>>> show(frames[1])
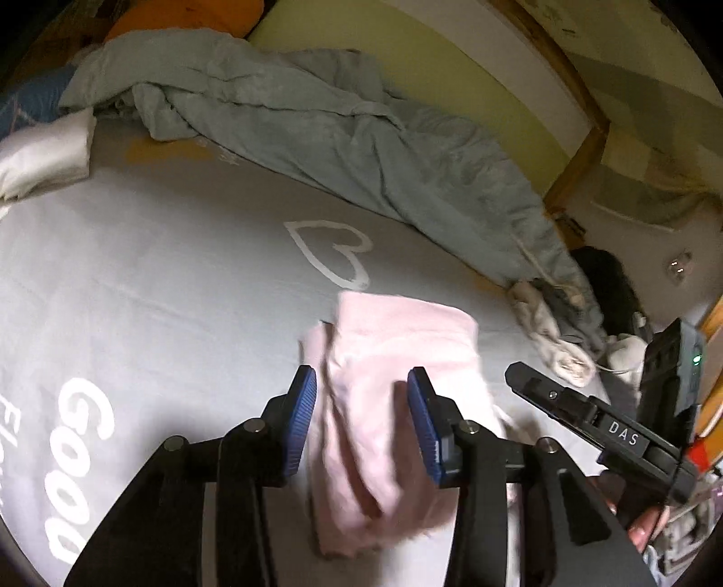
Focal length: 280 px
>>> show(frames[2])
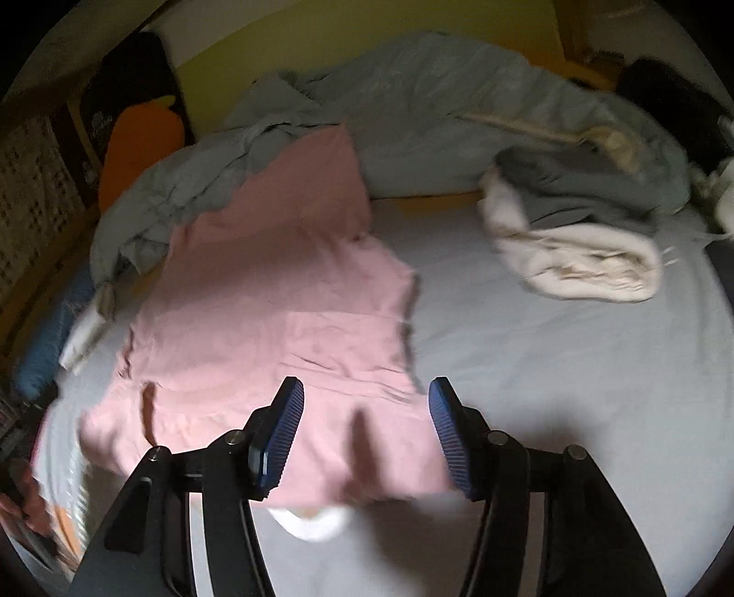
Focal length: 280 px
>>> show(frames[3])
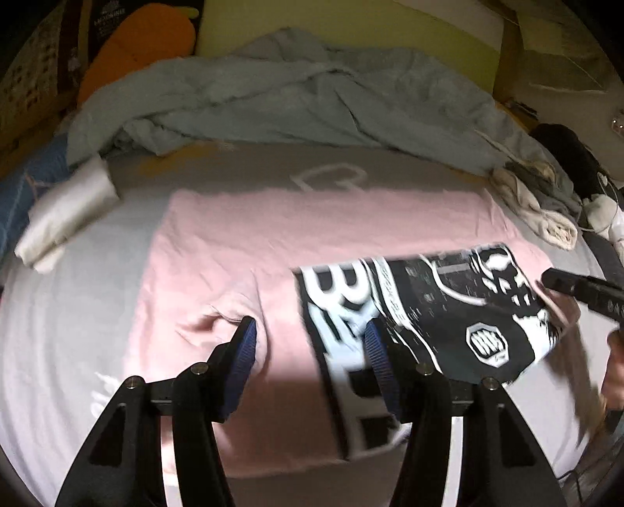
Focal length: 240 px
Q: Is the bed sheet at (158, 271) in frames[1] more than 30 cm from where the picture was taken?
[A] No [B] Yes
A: A
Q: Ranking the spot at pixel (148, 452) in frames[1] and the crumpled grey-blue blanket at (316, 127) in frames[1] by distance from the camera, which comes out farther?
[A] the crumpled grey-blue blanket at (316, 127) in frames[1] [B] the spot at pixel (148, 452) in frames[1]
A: A
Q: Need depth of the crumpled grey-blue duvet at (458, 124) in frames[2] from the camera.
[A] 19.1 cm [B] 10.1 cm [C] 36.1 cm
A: C
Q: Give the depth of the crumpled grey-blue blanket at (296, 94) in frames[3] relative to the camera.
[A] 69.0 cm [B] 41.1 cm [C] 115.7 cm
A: B
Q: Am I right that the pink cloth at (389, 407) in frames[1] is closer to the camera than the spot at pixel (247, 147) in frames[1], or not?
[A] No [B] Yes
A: B
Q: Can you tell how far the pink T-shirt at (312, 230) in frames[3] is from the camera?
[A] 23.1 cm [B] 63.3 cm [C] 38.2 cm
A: A
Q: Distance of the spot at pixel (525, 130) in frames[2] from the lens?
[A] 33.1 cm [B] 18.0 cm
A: A
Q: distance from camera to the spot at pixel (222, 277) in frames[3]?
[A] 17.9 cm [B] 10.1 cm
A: A
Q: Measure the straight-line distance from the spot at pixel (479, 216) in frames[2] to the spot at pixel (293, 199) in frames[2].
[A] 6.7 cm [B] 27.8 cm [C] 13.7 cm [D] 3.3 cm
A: B
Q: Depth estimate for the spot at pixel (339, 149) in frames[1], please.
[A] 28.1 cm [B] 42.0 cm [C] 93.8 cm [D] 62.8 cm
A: B
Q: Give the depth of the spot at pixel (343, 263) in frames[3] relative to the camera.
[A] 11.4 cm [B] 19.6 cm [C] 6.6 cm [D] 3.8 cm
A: B
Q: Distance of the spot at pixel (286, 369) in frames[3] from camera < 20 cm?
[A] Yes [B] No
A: A
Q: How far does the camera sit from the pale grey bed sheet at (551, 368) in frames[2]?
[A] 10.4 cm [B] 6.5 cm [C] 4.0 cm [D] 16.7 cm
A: D
